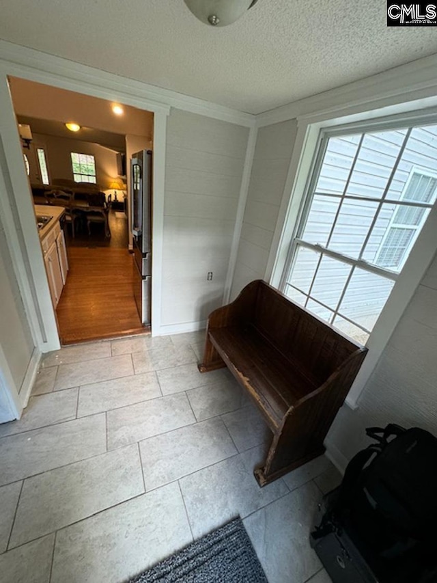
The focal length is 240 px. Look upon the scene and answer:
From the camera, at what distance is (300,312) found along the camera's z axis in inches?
64.6

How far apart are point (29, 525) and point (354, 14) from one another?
2514 millimetres

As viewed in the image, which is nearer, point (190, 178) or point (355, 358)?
point (355, 358)

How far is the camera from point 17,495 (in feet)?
4.00

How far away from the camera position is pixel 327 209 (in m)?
1.69

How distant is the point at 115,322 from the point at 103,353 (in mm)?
495

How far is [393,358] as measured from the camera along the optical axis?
1218mm

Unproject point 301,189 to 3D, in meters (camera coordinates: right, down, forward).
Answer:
(0.62, -0.76, 1.77)

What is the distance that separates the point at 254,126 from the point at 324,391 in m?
2.20

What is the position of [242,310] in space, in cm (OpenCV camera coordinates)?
(21, 17, 207)

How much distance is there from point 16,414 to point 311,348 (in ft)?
6.52

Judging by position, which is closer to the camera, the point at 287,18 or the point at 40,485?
the point at 287,18

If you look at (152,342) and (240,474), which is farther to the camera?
(152,342)

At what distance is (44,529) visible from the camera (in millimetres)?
1118

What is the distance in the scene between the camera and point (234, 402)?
6.24ft

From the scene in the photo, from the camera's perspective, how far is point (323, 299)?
1.74 meters

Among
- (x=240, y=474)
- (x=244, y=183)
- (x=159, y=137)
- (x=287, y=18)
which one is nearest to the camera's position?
(x=287, y=18)

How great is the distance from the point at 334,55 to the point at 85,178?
36.1 feet

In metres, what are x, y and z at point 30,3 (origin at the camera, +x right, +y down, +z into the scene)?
(-0.78, -1.20, 0.98)

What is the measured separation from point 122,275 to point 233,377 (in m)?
2.59

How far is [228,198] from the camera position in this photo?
7.55 feet

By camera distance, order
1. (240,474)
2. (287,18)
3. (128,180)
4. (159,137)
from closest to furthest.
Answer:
(287,18), (240,474), (159,137), (128,180)

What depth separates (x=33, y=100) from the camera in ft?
7.56
